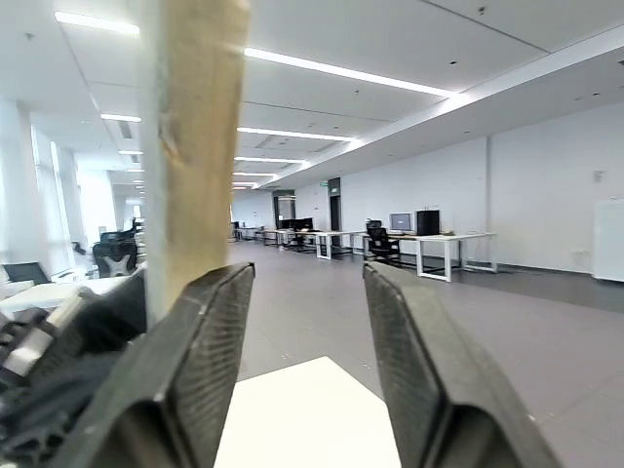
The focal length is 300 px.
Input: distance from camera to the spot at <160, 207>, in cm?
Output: Approximately 9 cm.
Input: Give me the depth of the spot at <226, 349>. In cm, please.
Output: Approximately 7 cm.
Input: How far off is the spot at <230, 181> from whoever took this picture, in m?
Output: Approximately 0.10 m.
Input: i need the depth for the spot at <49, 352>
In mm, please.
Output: Approximately 147 mm.
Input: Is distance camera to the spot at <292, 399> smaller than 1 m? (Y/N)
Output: Y.
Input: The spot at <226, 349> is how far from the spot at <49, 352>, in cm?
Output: Approximately 13 cm.
